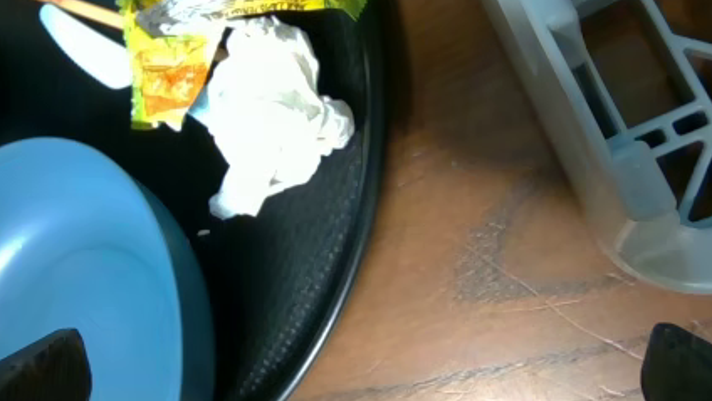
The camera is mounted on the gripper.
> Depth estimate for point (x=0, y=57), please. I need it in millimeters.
319
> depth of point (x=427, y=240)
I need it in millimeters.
220
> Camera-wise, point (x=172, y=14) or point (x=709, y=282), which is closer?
point (x=709, y=282)
